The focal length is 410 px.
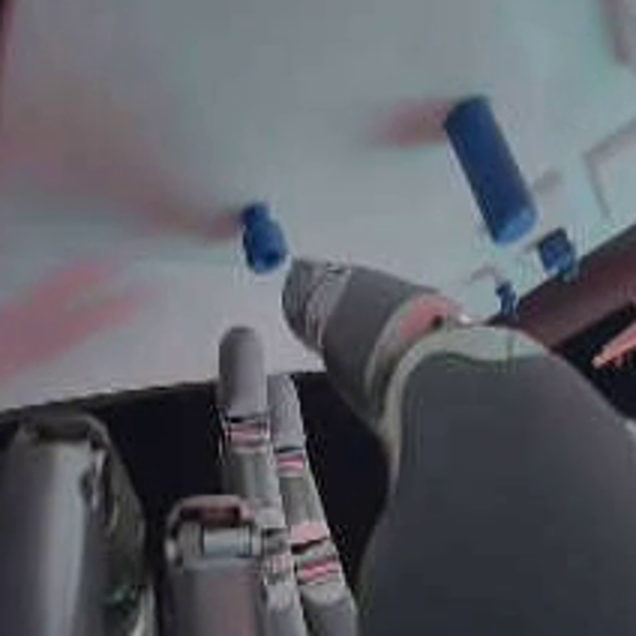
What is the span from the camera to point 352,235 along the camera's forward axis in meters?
0.18

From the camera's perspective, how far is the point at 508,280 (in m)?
0.28

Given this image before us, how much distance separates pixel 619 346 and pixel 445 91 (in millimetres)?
1756

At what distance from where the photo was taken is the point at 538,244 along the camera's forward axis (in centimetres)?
24.3

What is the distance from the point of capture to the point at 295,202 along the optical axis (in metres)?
0.14

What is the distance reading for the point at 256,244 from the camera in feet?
0.41

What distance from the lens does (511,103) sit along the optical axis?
140mm

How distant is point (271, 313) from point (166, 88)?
0.14 metres

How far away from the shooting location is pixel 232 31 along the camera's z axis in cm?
8.9

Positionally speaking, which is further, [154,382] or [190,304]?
[154,382]

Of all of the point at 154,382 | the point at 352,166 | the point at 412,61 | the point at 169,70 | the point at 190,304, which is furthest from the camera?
the point at 154,382

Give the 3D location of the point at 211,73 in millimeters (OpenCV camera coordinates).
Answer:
(-26, -48, 95)

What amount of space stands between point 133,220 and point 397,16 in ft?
0.28

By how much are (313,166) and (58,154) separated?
76 millimetres

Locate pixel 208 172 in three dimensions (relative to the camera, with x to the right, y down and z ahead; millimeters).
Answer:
(-32, -35, 119)

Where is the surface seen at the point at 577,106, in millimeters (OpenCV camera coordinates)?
(106, -81, 150)

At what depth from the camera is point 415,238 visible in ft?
0.67

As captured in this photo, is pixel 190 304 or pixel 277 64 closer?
pixel 277 64

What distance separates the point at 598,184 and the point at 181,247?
216 millimetres

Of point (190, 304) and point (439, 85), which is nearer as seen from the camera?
point (439, 85)

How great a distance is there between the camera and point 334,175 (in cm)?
14.1

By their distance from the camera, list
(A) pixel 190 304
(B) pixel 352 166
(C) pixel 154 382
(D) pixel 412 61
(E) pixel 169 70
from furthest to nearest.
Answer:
(C) pixel 154 382, (A) pixel 190 304, (B) pixel 352 166, (D) pixel 412 61, (E) pixel 169 70

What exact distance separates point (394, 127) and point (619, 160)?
14.1cm
